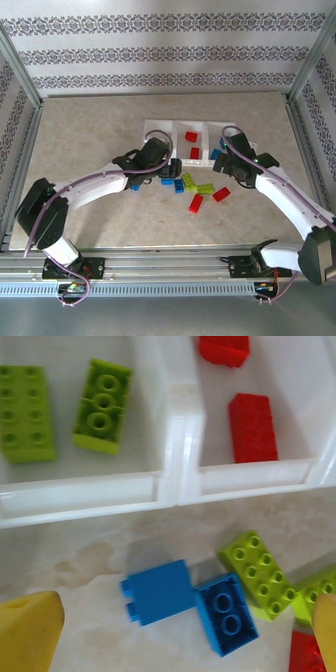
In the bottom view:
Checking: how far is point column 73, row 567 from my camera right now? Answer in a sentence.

The distance from the camera to point column 73, row 567 is 19.6 centimeters.

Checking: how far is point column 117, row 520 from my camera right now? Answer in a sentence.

The distance from the camera to point column 117, row 520 is 21.0 centimeters.

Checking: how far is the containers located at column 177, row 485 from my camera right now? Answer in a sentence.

The distance from the camera to the containers located at column 177, row 485 is 17.9 centimeters.

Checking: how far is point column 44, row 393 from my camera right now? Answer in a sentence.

The distance from the camera to point column 44, row 393 is 19.4 centimeters.

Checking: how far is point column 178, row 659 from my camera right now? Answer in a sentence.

The distance from the camera to point column 178, row 659 is 19.7 centimeters.

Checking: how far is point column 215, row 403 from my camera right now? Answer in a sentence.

The distance from the camera to point column 215, row 403 is 24.7 centimeters.

